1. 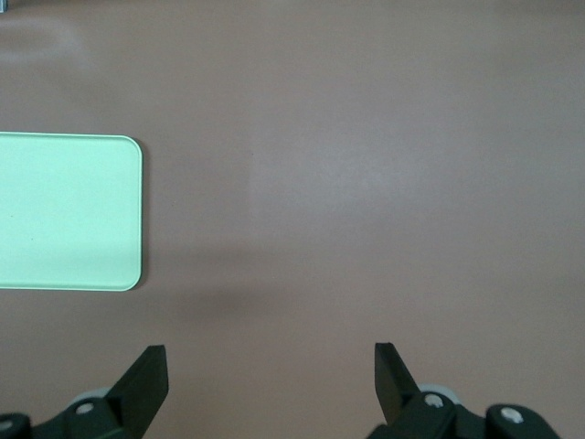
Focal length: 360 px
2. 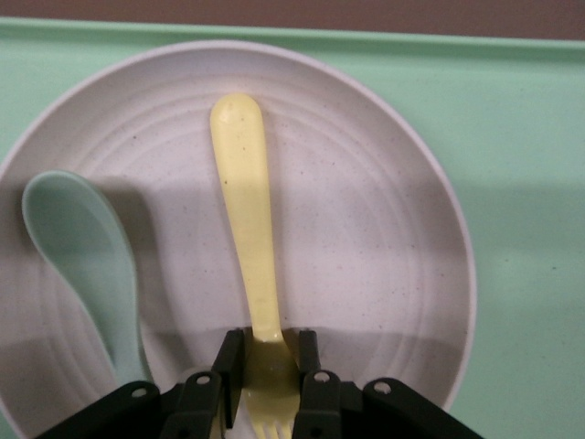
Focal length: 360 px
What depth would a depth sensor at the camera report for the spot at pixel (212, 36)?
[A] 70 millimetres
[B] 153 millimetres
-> B
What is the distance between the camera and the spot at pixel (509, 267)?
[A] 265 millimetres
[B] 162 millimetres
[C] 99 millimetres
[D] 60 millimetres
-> B
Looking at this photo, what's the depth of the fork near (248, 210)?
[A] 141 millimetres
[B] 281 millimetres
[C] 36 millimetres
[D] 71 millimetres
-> A
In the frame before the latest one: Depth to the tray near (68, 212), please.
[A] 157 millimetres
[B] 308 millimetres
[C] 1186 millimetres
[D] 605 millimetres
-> D
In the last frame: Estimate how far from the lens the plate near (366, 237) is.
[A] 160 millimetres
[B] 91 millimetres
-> A
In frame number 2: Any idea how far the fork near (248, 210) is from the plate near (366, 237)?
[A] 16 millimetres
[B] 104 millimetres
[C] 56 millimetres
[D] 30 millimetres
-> C
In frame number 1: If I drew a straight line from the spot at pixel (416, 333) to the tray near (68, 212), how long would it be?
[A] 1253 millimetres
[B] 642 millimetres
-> B
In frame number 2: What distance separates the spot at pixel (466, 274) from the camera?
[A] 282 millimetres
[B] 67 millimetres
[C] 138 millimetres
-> C
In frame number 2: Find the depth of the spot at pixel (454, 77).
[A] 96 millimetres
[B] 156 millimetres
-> B
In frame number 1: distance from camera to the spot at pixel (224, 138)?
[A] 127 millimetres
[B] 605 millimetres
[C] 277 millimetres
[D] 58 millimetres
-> B
